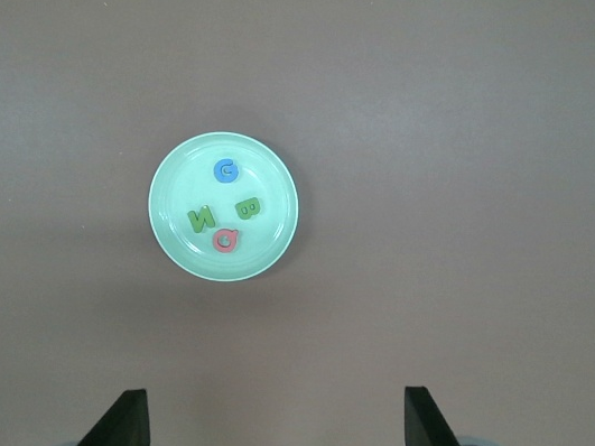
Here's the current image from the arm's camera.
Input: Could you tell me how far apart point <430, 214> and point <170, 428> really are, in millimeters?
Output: About 498 mm, straight-line.
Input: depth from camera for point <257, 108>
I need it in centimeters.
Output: Approximately 58.6 cm.
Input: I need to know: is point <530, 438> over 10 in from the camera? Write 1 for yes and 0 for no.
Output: 1
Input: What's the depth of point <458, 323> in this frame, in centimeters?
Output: Somewhere near 61.3 cm.
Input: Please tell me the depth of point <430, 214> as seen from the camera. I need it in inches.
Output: 23.4 in from the camera.
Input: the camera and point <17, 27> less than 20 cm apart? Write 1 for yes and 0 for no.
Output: 0
